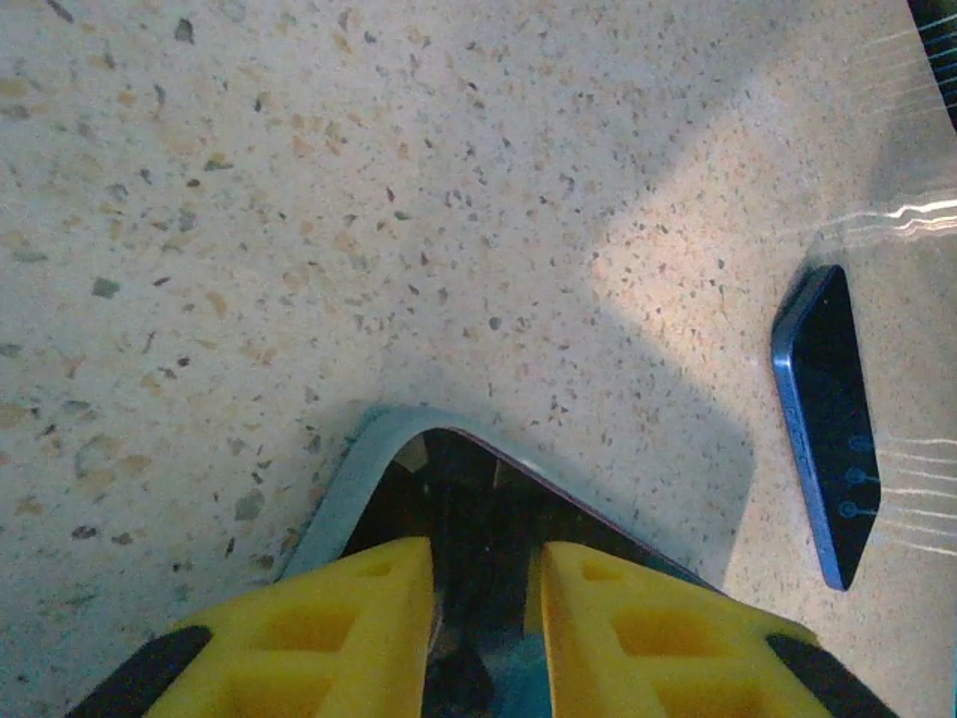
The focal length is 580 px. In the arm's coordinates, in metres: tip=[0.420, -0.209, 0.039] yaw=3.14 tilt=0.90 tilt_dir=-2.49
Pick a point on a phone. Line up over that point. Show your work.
Phone: at (479, 494)
Spot straight below the gripper: (393, 539)
Offset right in the image ≈ 0.010 m
Offset up in the image ≈ 0.008 m
Image right, in the arm's axes = (cos(yaw), sin(yaw)) = (cos(3.14), sin(3.14)) = (-1.000, 0.002)
Image up, in the arm's axes = (-sin(yaw), cos(yaw)) = (-0.002, -1.000)
Move = offset right × image right + offset up × image up = 0.010 × (-1.000, 0.002) + 0.008 × (-0.002, -1.000) = (-0.010, -0.008) m
Target = tip + move = (0.420, -0.209) + (-0.010, -0.008) = (0.410, -0.217) m
Distance to move = √((-0.010)² + (-0.008)²) = 0.013 m
Already lined up (within 0.02 m)? 0.013 < 0.02, so yes
